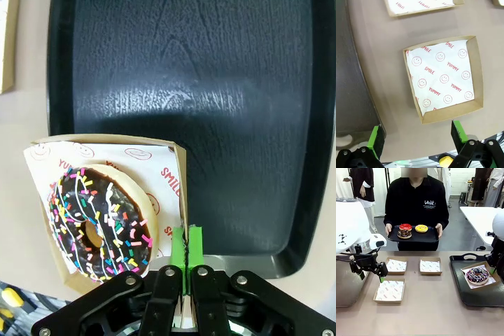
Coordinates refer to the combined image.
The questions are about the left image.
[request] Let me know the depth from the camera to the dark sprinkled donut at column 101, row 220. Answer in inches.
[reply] I'd estimate 6.0 inches.
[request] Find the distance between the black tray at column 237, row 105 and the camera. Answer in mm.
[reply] Estimated at 238 millimetres.
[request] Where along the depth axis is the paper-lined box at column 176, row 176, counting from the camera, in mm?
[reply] It's 146 millimetres away.
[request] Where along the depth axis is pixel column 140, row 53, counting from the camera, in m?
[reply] 0.234 metres.
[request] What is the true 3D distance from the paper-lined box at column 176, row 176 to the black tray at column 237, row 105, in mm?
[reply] Roughly 130 millimetres.
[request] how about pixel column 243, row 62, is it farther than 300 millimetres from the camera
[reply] no
